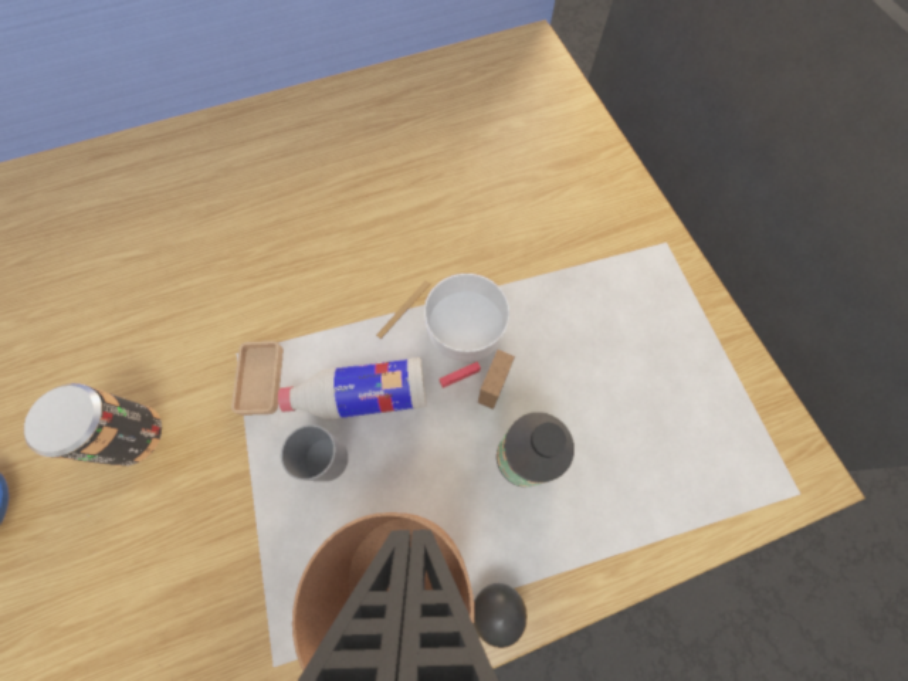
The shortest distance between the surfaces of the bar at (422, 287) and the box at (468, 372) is 9.7 cm.
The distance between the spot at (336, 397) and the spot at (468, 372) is 16.2 cm.
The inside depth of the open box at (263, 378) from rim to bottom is 1.4 cm.
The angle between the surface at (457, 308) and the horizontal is 0°.
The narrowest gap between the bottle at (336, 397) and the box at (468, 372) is 1.9 cm.
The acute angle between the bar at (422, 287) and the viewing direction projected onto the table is 38°.
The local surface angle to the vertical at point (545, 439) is 90°.
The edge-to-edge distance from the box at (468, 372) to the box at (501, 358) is 1.2 cm.
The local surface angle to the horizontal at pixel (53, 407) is 0°.
